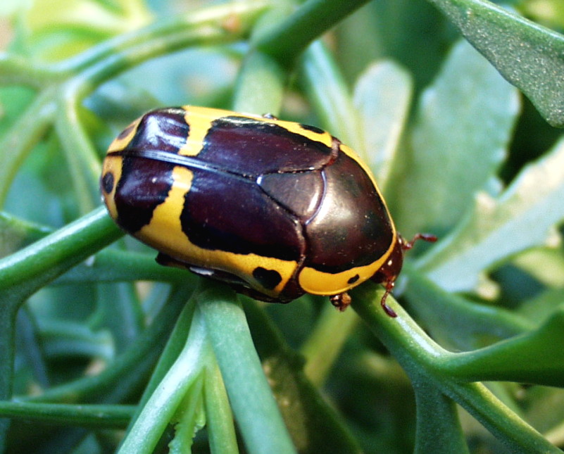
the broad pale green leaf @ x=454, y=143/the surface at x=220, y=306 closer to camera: surface at x=220, y=306
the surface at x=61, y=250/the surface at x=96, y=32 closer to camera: surface at x=61, y=250
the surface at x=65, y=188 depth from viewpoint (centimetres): 8.6
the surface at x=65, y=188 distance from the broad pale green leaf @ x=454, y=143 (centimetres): 3.8
